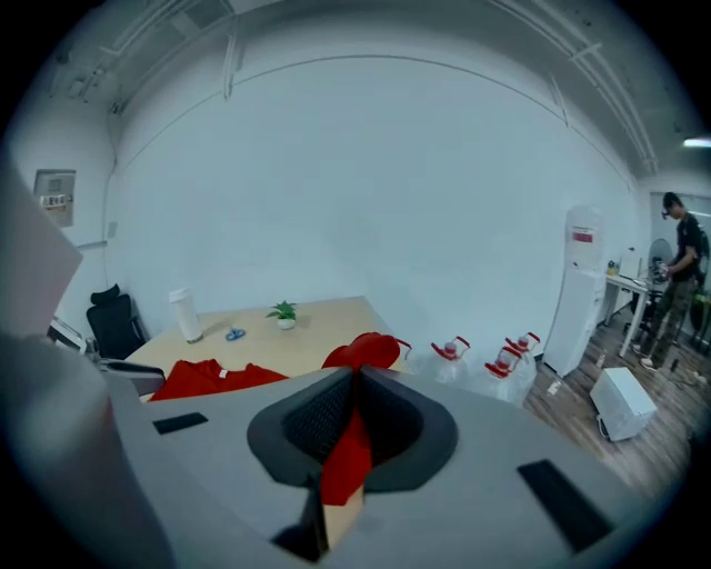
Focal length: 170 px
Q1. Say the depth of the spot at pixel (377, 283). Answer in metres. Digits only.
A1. 0.829

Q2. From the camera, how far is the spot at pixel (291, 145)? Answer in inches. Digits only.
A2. 25.7

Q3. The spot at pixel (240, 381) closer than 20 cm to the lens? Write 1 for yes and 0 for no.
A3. 0

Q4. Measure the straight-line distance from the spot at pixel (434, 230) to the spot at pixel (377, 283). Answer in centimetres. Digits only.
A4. 39.2

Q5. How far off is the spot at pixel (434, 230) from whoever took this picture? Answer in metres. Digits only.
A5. 0.765

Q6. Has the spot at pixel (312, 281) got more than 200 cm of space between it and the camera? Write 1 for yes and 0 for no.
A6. 0

